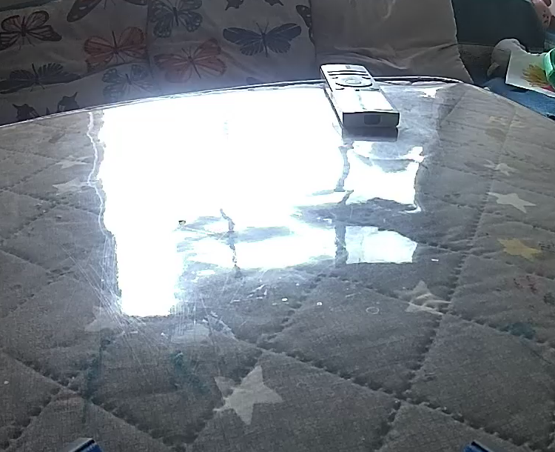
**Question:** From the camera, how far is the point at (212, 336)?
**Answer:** Looks like 201 mm.

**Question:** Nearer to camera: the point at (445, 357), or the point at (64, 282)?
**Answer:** It looks like the point at (445, 357) is nearer.

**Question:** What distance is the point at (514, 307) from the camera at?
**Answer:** 215 mm.

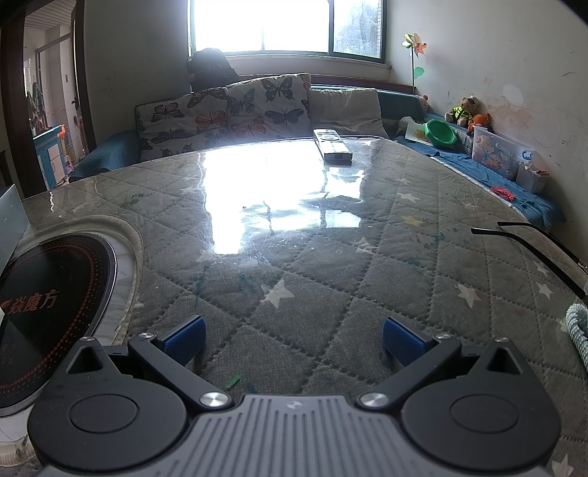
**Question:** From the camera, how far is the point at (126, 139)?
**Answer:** Looks like 1235 mm.

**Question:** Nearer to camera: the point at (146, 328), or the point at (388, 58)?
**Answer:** It looks like the point at (146, 328) is nearer.

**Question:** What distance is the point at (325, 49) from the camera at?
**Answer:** 2282 mm.

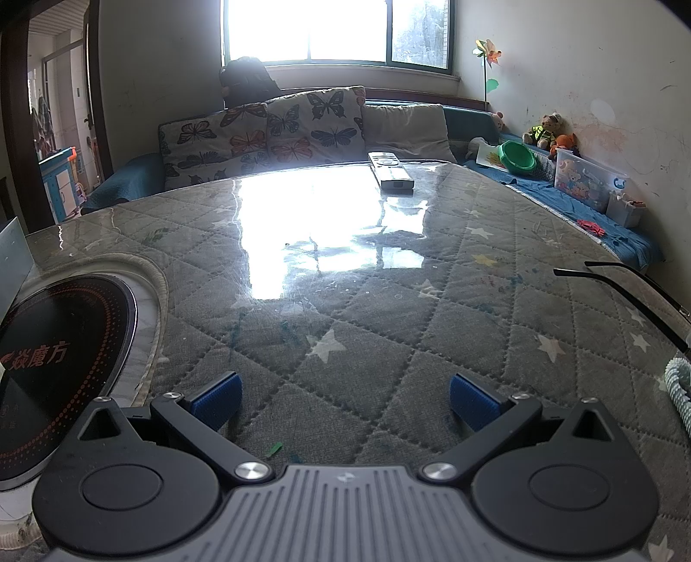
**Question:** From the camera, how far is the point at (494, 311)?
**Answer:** Looks like 204 mm.

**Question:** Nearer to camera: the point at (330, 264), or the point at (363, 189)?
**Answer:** It looks like the point at (330, 264) is nearer.

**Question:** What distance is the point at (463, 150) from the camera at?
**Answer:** 2037 mm.

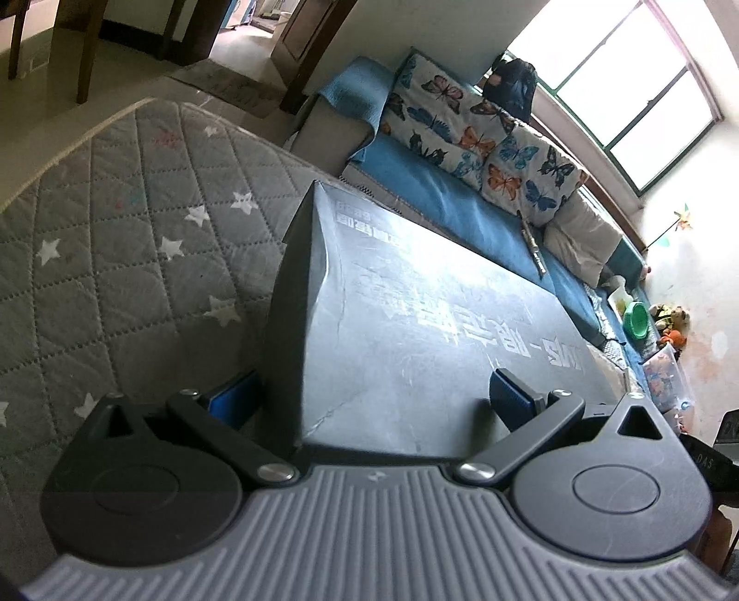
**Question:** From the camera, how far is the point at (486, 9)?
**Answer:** Looks like 1281 mm.

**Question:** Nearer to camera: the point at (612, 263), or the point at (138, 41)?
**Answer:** It looks like the point at (138, 41) is nearer.

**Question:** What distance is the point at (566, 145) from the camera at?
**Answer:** 2247 mm.

